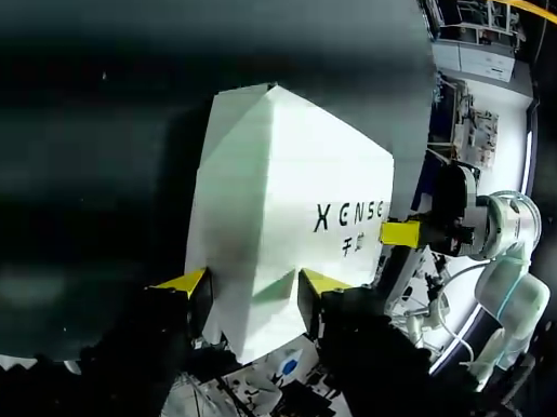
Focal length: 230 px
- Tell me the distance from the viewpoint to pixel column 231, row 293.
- 10.2cm.
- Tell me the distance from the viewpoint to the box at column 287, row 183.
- 9.8cm.
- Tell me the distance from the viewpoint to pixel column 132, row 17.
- 6.1cm.
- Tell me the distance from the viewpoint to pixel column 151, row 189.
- 10.4cm.
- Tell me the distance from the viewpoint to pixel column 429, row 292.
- 115.5cm.
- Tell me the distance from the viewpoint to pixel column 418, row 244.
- 19.9cm.
